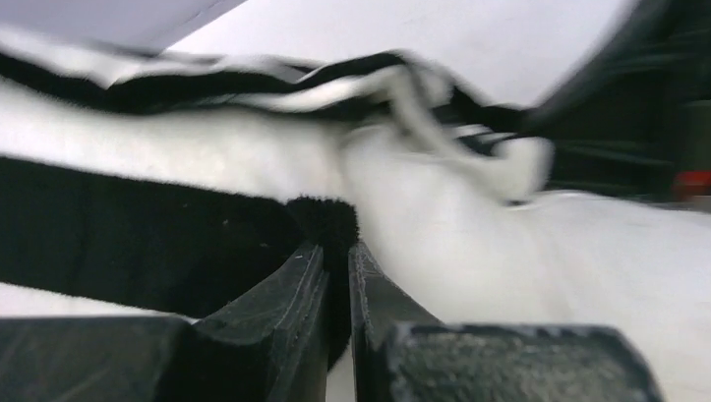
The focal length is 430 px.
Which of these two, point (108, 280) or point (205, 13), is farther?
point (205, 13)

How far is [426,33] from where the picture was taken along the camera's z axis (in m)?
0.517

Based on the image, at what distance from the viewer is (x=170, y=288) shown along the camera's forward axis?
0.215 m

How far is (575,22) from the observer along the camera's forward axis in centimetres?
50.8

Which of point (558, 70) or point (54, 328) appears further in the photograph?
point (558, 70)

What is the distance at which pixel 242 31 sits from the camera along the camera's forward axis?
1.776 ft

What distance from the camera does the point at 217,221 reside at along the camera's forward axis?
218 millimetres

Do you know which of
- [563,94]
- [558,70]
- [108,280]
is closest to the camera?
[563,94]

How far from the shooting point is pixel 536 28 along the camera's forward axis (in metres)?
0.509

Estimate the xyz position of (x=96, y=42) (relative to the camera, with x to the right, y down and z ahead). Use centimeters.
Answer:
(-31.0, -19.0, 50.5)

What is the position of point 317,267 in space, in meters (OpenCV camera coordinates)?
(-0.010, 0.018, 0.113)

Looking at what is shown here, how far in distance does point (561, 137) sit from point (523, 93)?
0.331m

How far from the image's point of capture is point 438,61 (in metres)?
0.501

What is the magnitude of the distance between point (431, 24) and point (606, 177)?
0.407 metres

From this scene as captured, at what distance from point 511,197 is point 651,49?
89mm

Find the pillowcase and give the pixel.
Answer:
[87,242]

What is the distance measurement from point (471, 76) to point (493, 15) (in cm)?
9.8

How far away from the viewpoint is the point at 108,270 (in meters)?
0.218
